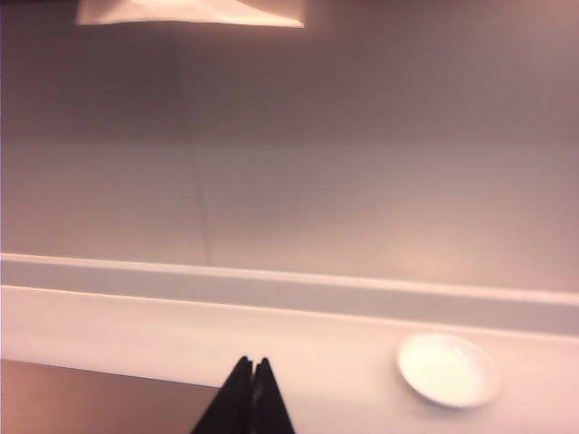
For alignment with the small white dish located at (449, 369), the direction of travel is right.
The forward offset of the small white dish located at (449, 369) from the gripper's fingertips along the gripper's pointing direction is 24.4 cm.
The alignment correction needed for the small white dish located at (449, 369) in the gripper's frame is 17.6 cm right and 30.5 cm down.
